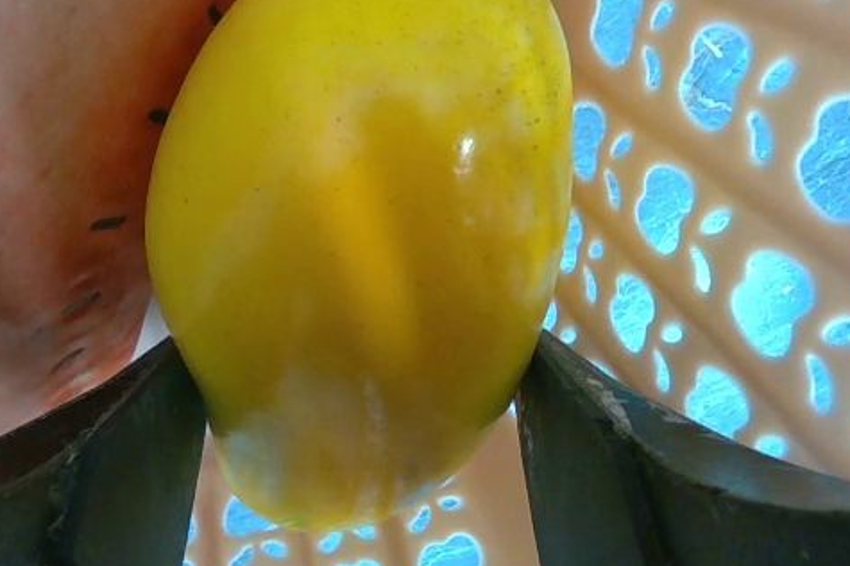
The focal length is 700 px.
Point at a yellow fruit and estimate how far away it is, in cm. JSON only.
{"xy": [360, 210], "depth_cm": 9.3}
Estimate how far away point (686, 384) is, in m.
0.11
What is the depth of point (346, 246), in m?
0.10
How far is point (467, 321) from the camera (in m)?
0.10
